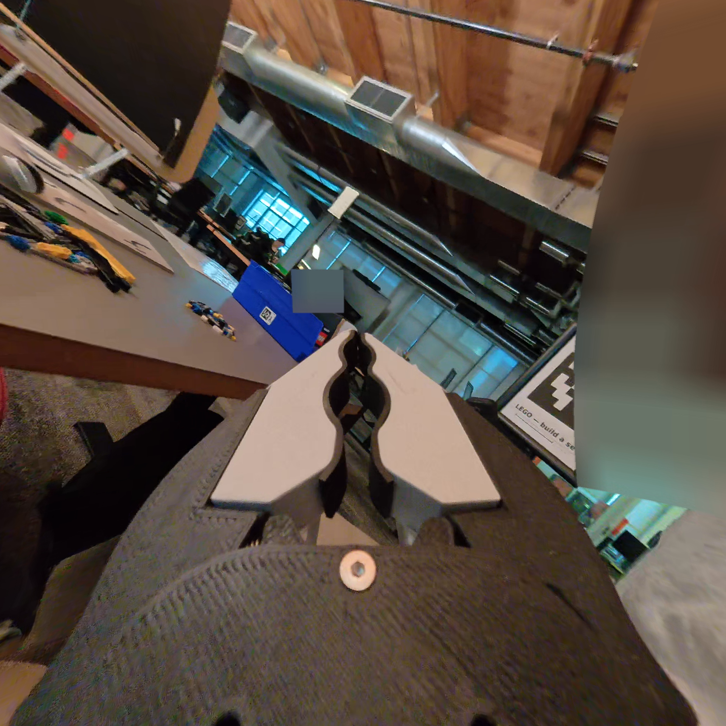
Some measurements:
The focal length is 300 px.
pixel (126, 466) distance from viewpoint ... 73.5 cm
nearer to lens (pixel (56, 556) / pixel (472, 507)) ... Pixel (472, 507)
estimated depth of pixel (315, 51) ... 407.1 cm
pixel (64, 86) depth (from camera) ... 45.3 cm
pixel (66, 166) distance from viewpoint ... 62.4 cm
pixel (376, 435) depth estimate ... 8.1 cm
pixel (64, 86) ↔ pixel (472, 507) distance ... 75.2 cm
spatial distance pixel (66, 166) to pixel (126, 466) ... 66.2 cm
